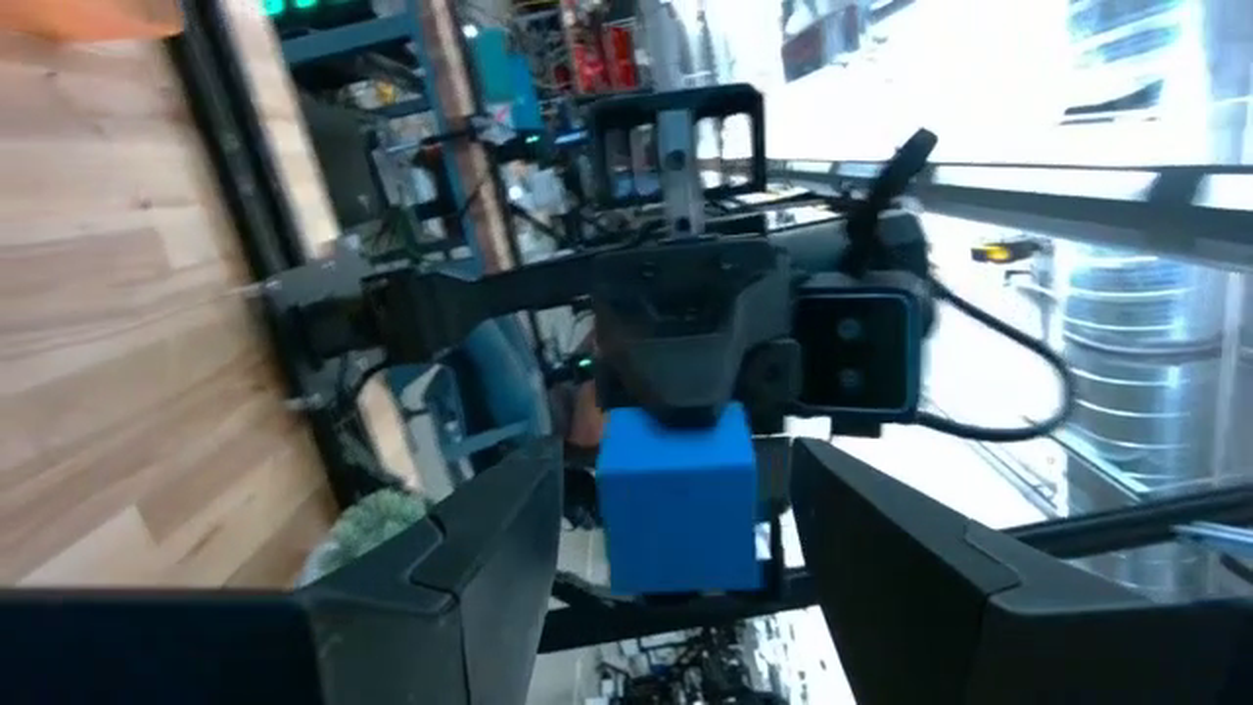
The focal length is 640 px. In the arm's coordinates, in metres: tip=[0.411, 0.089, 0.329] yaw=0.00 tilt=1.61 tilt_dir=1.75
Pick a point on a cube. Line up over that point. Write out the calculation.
Cube: pixel (674, 496)
Spot straight below the gripper: left of the picture
Error right in the picture ~ 0.009 m
Error up in the picture ~ 0.011 m
Picture right, in the arm's axes = (cos(yaw), sin(yaw)) = (cos(0.00), sin(0.00)) = (1.000, 0.000)
Picture up, in the arm's axes = (-sin(yaw), cos(yaw)) = (0.000, 1.000)
Move = error right * picture right + error up * picture up = 0.009 * (1.000, 0.000) + 0.011 * (0.000, 1.000) = (0.009, 0.011) m
New position = tip + move = (0.411, 0.089) + (0.009, 0.011) = (0.420, 0.100) m
Distance to move = sqrt(0.009**2 + 0.011**2) = 0.014 m
Lined up before the move (within 0.02 m)? 0.014 < 0.02, so yes
